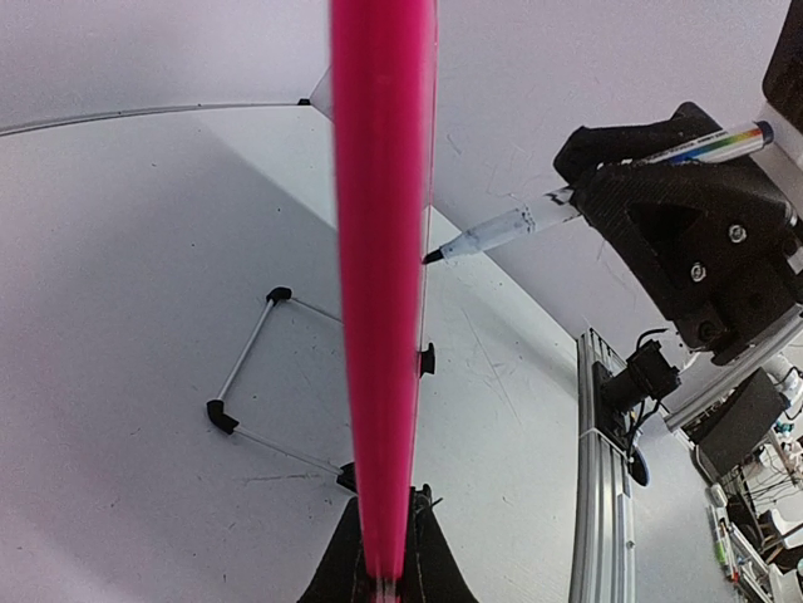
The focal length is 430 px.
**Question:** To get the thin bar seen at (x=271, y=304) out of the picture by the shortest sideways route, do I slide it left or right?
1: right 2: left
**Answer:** 2

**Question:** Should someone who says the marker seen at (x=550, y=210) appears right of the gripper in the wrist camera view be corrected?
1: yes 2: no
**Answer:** 2

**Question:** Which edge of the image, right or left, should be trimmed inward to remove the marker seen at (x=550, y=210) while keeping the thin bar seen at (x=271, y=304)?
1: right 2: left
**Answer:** 1

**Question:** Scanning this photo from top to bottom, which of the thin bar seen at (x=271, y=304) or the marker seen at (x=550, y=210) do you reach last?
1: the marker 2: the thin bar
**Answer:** 2

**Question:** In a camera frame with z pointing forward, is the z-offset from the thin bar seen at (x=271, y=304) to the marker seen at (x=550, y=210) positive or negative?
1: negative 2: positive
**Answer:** 1

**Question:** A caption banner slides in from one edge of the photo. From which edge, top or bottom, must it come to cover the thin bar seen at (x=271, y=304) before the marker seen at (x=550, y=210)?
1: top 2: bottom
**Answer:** 2

